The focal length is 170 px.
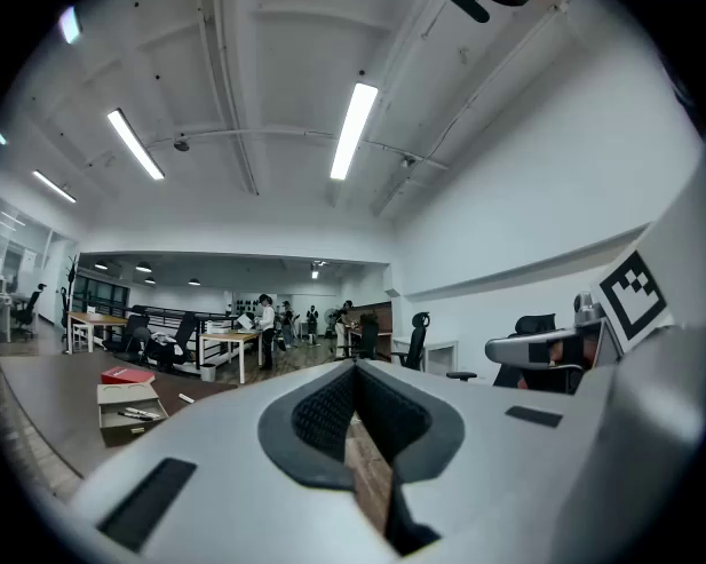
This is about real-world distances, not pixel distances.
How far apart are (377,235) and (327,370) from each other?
11.031 feet

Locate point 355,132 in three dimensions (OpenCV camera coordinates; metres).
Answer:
(0.026, -1.406, 1.311)

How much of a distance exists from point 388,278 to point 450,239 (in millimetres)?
1485

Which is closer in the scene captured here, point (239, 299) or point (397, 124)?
point (397, 124)

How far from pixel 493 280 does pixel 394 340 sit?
5.251 feet

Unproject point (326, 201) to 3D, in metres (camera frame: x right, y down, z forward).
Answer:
(-0.502, -1.537, 3.099)

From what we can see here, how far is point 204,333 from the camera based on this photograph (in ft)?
7.290

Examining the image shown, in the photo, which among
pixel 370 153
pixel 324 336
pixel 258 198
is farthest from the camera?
pixel 324 336

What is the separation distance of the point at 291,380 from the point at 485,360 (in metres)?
2.283

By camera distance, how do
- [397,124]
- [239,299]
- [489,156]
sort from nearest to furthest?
1. [489,156]
2. [397,124]
3. [239,299]

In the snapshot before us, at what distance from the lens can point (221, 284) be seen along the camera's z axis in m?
4.371

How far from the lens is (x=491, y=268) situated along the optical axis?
148.6cm

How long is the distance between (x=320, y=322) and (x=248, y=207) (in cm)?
383.3

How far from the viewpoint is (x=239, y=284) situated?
14.963 ft

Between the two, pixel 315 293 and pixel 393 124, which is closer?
pixel 393 124

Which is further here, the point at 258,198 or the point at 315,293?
the point at 315,293

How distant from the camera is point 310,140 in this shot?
1865 millimetres

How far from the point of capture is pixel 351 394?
0.098 meters

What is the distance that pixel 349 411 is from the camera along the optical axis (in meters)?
0.095

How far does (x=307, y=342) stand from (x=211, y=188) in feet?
15.836

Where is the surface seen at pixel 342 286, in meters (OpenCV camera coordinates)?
(-0.334, 0.150, 5.573)

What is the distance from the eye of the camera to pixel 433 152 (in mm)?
1668

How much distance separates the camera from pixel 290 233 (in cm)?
279.8
